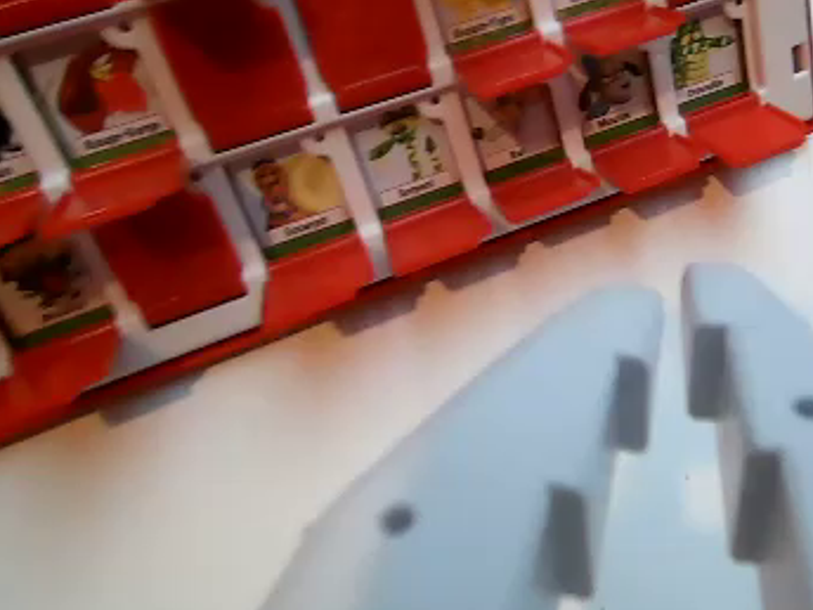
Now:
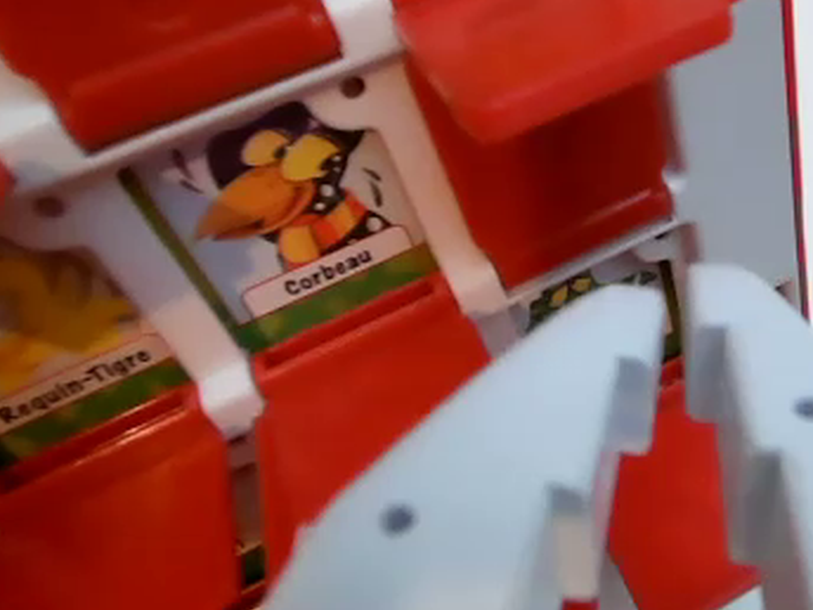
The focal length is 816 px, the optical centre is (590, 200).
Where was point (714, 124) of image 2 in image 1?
out of view
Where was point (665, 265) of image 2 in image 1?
[739, 22]
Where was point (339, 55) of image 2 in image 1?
out of view
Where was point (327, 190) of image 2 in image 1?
out of view
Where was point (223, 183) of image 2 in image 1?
out of view
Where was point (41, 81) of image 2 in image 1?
out of view
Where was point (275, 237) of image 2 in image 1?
out of view
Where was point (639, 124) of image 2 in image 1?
out of view
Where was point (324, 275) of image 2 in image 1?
out of view
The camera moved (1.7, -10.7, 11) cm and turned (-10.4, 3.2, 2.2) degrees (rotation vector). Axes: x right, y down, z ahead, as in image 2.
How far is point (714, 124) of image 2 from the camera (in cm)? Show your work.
Same point in image 1: out of view, so can't triangulate
Estimated depth ≈ 10.6 cm
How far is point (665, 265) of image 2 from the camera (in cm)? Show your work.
Same point in image 1: (739, 22)
Lens distortion: small
Without the rotation = (739, 22) rotated by (10.4, -3.2, -2.2) degrees = (689, -144)
Disparity in y = -144 - 265 = -409 px
Pixels from centre = -144 - 200 = -344 px
Depth = (focal length × move down - pixels from centre × move ahead) / disparity = (816 × (-10.7) - (-344) × 11) / (-409) = (-8731.2 - (-3784)) / (-409) = -4947.2 / (-409) = 12.1 cm
